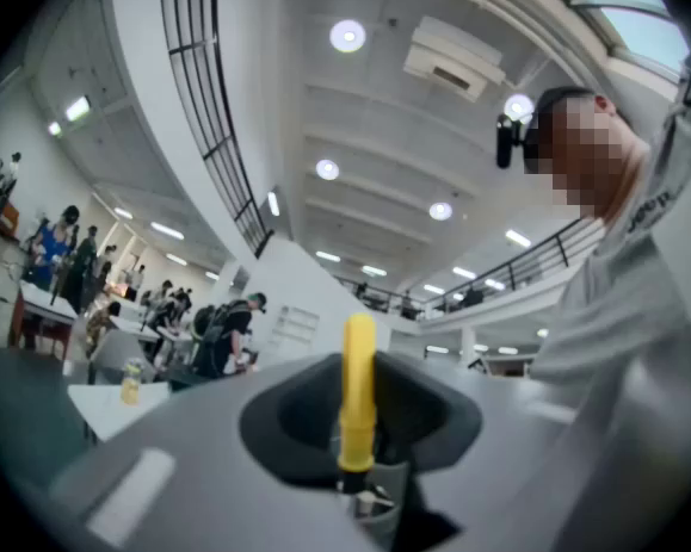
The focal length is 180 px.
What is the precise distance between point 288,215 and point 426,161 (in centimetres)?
468.3

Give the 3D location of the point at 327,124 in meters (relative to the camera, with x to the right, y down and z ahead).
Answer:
(-0.540, -4.117, 3.964)

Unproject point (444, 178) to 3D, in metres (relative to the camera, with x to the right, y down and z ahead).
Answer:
(2.761, -2.732, 4.196)

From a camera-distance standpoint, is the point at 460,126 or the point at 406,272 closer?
the point at 460,126

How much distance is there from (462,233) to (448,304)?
7.979ft

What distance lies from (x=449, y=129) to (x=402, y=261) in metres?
6.174

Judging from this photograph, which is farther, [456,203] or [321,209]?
[321,209]

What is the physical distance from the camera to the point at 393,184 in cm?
517.8

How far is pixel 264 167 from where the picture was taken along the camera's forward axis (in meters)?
3.724

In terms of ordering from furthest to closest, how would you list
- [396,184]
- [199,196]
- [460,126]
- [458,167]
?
[396,184] → [458,167] → [460,126] → [199,196]

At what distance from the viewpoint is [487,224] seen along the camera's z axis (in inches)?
162.73

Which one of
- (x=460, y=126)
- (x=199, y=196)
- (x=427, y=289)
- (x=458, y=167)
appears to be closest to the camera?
(x=199, y=196)

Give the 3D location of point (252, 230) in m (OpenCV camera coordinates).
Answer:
(-2.349, -1.116, 4.183)

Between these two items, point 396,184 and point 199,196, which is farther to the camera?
point 396,184

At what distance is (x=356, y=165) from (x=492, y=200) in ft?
13.708

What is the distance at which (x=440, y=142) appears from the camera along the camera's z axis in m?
3.508

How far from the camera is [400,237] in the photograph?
7122 millimetres

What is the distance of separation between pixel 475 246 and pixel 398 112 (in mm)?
4319

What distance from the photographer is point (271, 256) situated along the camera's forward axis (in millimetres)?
4747

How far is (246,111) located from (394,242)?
6.718 metres

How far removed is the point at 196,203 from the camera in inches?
80.53

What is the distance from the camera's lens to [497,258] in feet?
18.171

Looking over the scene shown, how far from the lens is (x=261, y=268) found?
4.577 meters
